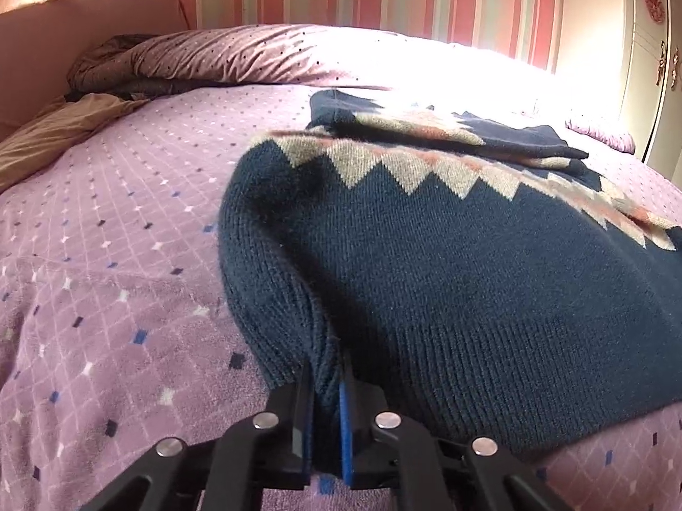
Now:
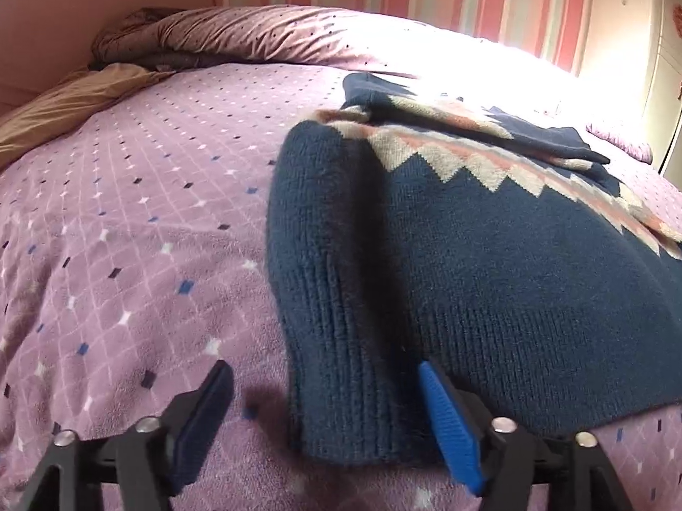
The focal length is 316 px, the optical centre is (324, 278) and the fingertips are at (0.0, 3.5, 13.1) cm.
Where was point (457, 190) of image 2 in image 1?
[423, 201]
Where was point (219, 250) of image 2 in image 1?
[172, 297]
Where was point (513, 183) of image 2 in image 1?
[485, 186]
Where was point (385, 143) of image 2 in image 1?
[346, 153]
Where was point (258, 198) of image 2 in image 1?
[213, 237]
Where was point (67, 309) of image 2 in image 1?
[38, 357]
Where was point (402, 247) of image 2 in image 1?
[362, 269]
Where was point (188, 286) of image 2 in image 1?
[142, 336]
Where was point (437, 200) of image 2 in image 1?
[401, 215]
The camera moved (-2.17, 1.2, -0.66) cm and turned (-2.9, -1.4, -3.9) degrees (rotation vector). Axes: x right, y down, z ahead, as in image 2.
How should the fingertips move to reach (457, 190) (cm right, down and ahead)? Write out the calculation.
Same point in image 1: (423, 201)
Lens distortion: too large to triangulate
Depth by eye ≈ 20.5 cm
Right of the camera ≈ 9.5 cm
Down from the camera ≈ -6.3 cm
From the fingertips = (right, down, depth) - fingertips = (9.5, -6.3, 20.5) - (0.0, 3.5, 13.1) = (9.5, -9.8, 7.4) cm
Between the fingers? no
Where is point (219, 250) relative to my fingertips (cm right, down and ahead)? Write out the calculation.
Same point in image 1: (172, 297)
Lens distortion: too large to triangulate
Depth by eye ≈ 16.8 cm
Right of the camera ≈ -5.8 cm
Down from the camera ≈ -1.5 cm
From the fingertips = (right, down, depth) - fingertips = (-5.8, -1.5, 16.8) - (0.0, 3.5, 13.1) = (-5.8, -5.0, 3.7) cm
Between the fingers? no
